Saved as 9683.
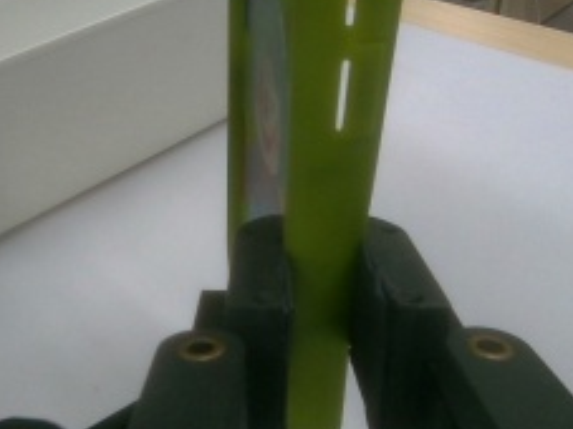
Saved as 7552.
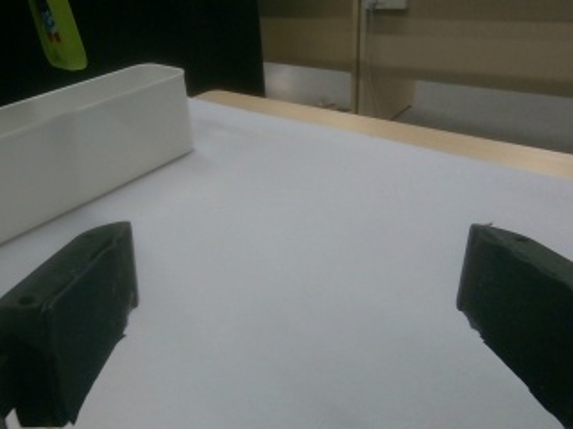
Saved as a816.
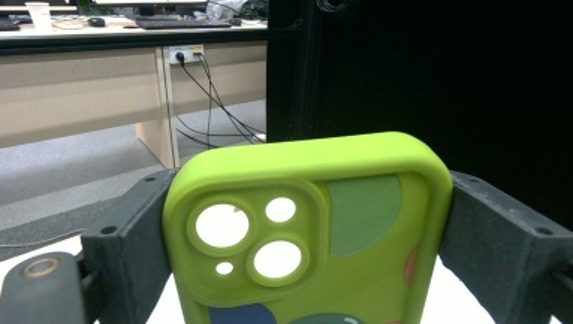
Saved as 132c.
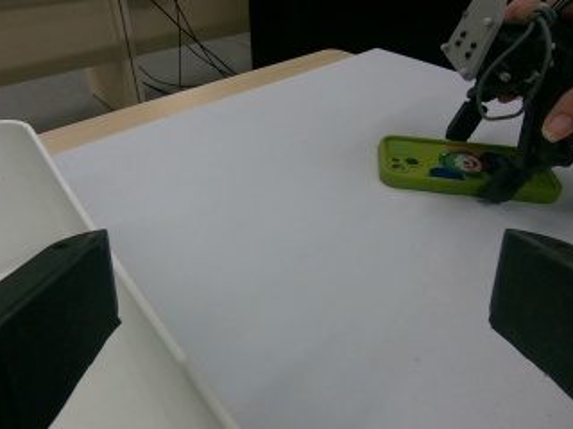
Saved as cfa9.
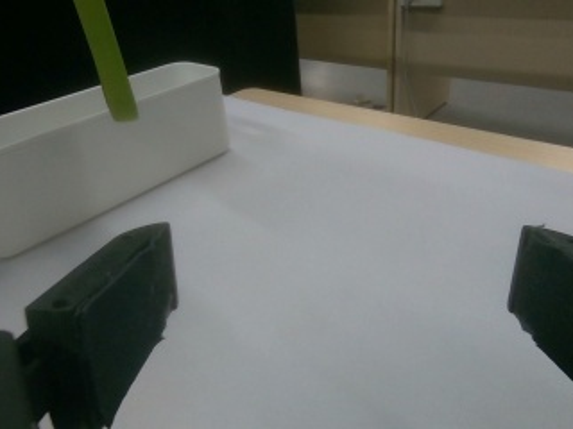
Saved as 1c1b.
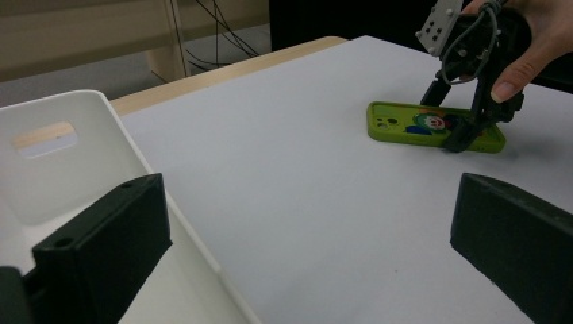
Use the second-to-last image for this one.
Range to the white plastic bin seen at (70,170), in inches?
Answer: 14.0
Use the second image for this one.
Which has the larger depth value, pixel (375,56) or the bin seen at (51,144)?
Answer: pixel (375,56)
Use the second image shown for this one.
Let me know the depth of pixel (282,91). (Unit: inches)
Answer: 105.0
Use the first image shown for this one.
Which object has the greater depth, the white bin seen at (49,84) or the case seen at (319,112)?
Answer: white bin
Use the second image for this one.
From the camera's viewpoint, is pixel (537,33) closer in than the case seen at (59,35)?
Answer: no
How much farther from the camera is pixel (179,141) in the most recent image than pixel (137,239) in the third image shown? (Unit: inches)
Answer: 10.5
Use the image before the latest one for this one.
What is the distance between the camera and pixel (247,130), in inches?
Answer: 20.3
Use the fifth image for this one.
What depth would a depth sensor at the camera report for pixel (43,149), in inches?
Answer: 13.2
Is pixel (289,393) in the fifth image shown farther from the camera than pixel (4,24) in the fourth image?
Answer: no
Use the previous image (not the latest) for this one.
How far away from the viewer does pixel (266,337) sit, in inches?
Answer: 9.7
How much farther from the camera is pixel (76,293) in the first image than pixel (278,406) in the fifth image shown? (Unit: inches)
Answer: 2.3
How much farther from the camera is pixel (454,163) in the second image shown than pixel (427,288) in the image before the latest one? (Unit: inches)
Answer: 5.4
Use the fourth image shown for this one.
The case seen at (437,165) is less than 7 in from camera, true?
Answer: no
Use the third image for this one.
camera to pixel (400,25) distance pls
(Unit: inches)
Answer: 42.5
